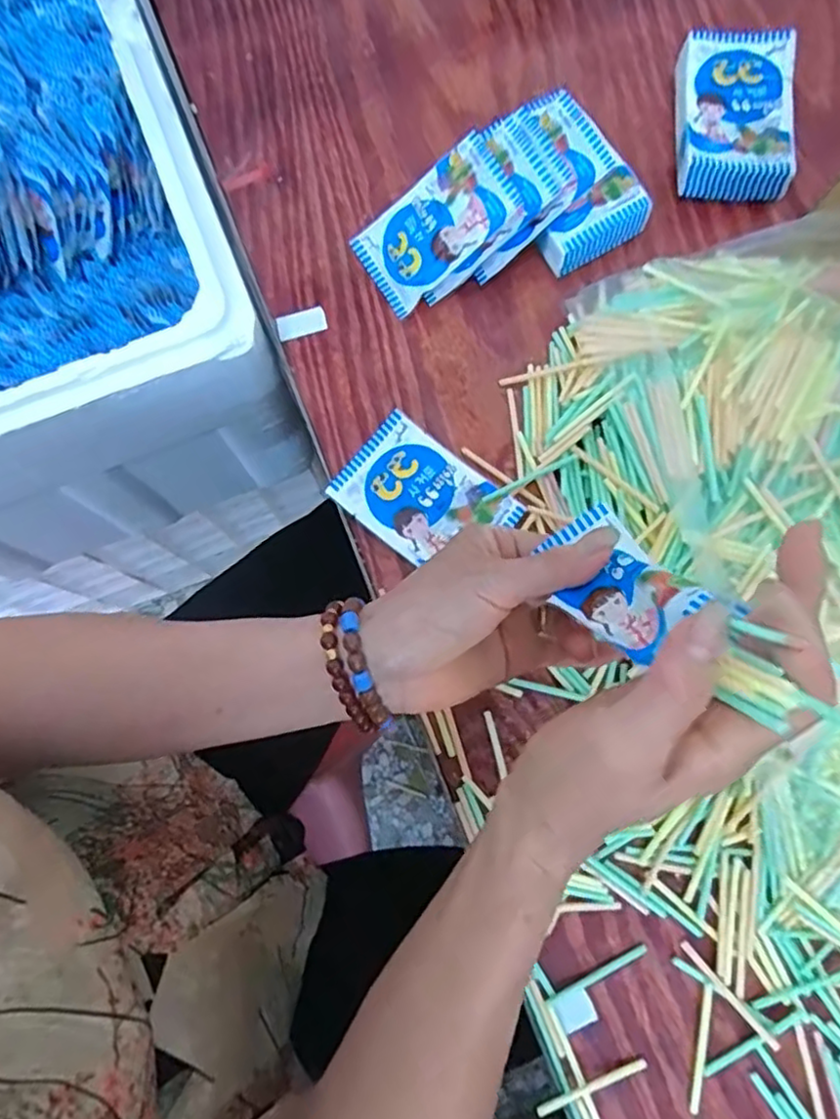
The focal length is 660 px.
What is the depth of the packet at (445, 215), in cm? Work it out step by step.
Edges: (376, 287), (502, 173)
Real span ≈ 10.9 cm
Apparent span = √((502 − 376)² + (287 − 173)²) = 170 px
Distance = focal length × real span / apparent span = 660 × 10.9 / 170 = 42.3 cm
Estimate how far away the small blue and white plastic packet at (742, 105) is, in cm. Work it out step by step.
Edges: (730, 31), (730, 203)
Real span ≈ 11.7 cm
Apparent span = 203 − 31 = 172 px
Distance = focal length × real span / apparent span = 660 × 11.7 / 172 = 44.9 cm
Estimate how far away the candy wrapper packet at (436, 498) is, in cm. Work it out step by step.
Edges: (382, 422), (515, 527)
Real span ≈ 10.5 cm
Apparent span = √((515 − 382)² + (527 − 422)²) = 169 px
Distance = focal length × real span / apparent span = 660 × 10.5 / 169 = 41.0 cm
